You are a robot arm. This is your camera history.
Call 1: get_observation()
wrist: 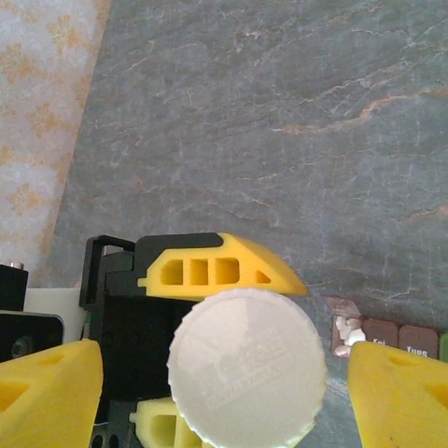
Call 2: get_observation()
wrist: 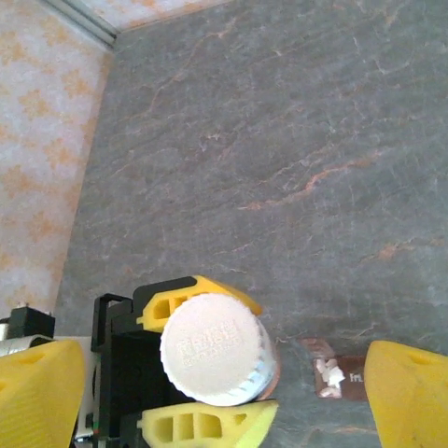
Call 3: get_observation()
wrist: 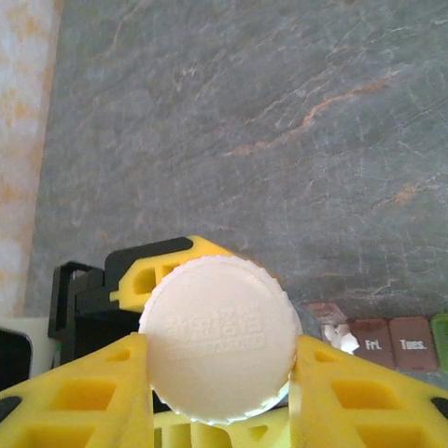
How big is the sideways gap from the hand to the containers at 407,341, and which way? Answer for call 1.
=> Right by 5.8 inches
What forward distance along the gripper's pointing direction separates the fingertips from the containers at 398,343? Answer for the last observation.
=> ~5.4 inches
